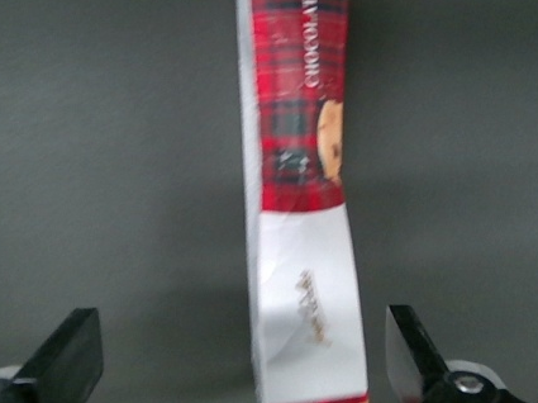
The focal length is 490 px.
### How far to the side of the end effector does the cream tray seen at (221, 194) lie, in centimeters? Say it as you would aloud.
Not in the image.

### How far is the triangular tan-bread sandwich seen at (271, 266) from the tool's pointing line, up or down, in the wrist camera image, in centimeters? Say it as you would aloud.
Triangular tan-bread sandwich not visible.

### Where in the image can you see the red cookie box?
(298, 132)

